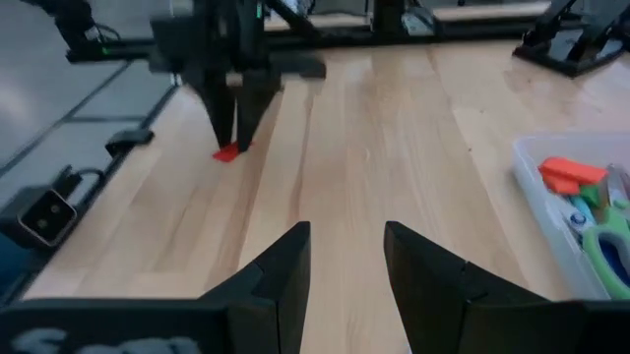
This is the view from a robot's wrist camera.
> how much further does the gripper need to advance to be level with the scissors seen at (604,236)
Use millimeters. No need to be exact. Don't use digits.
one hundred seven millimetres
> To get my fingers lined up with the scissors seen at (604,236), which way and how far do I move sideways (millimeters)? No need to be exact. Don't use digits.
right by two hundred one millimetres
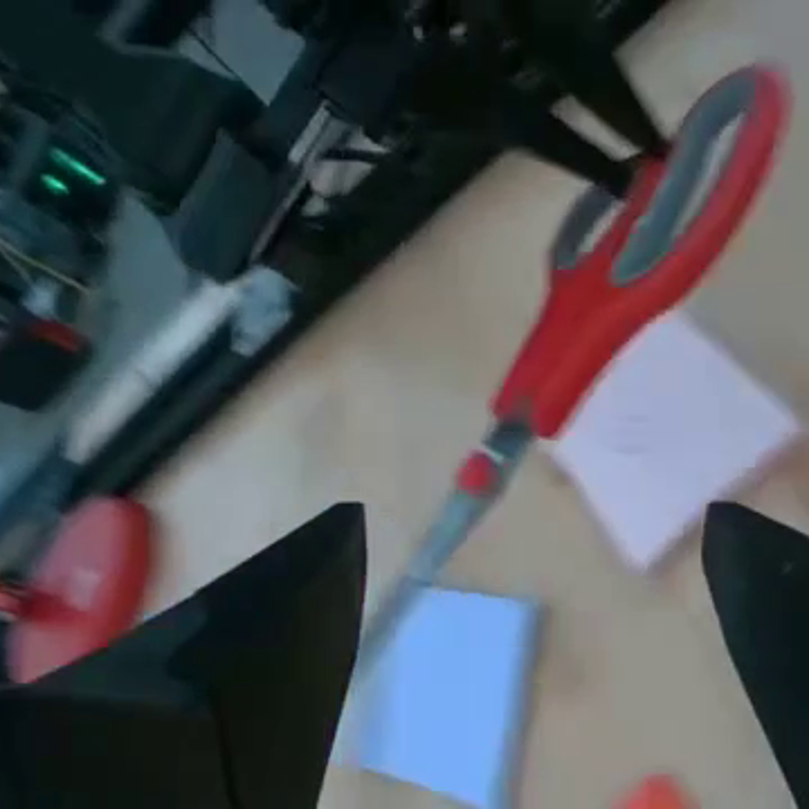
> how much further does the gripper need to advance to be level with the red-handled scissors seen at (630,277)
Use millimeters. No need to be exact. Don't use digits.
sixty millimetres
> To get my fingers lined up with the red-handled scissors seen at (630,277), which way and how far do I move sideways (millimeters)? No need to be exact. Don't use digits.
right by twenty-three millimetres
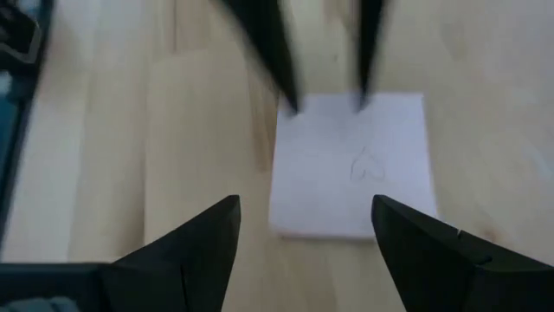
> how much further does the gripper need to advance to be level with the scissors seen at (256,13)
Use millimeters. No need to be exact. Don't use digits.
nineteen millimetres
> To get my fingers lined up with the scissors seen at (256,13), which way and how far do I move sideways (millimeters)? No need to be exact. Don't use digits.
left by eighteen millimetres
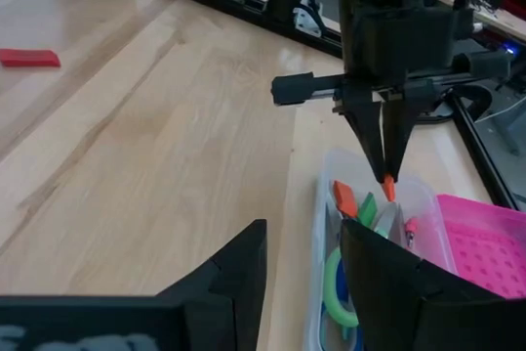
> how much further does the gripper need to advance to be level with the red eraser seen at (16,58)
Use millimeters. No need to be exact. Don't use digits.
two hundred thirty-nine millimetres
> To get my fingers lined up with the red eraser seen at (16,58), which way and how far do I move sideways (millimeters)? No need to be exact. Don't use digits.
left by two hundred sixty-eight millimetres
